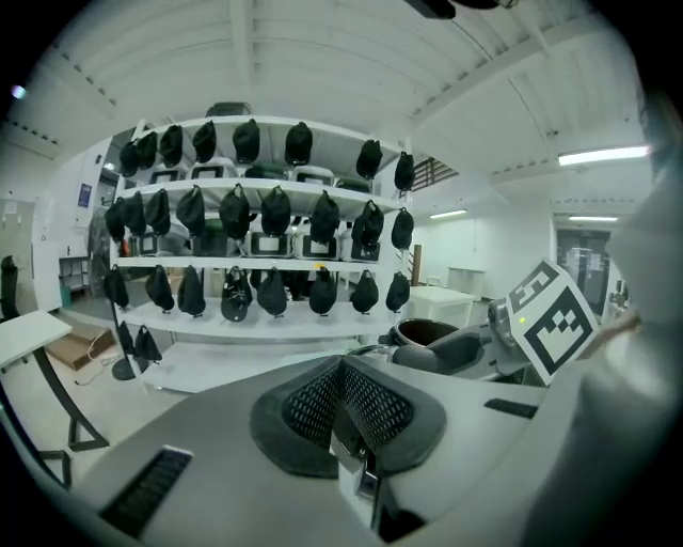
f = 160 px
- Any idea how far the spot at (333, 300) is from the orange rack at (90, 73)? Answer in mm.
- This photo doesn't show any orange rack.
- What's the camera's distance to the white shelving rack at (252, 263)? Answer in mm.
- 770 millimetres, roughly.
